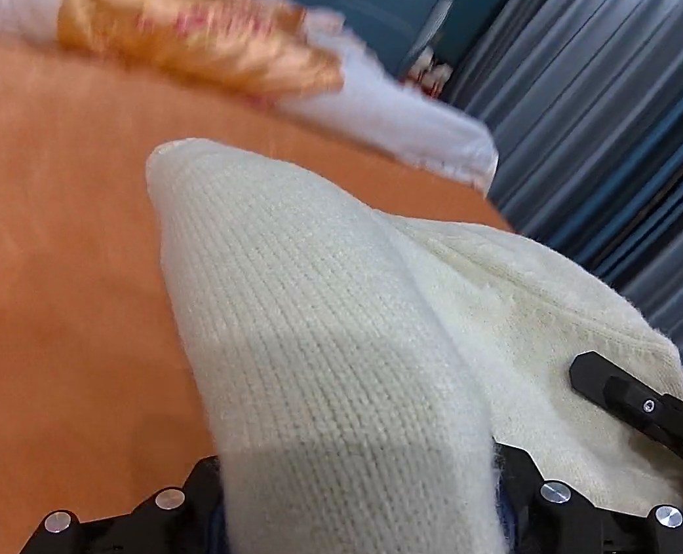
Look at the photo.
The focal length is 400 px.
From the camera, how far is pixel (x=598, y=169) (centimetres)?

129.5

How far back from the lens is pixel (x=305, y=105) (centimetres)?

95.4

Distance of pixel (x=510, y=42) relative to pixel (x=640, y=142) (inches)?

37.5

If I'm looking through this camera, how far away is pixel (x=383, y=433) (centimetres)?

7.5

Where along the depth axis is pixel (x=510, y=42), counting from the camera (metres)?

1.717

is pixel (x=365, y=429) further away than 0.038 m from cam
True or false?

True

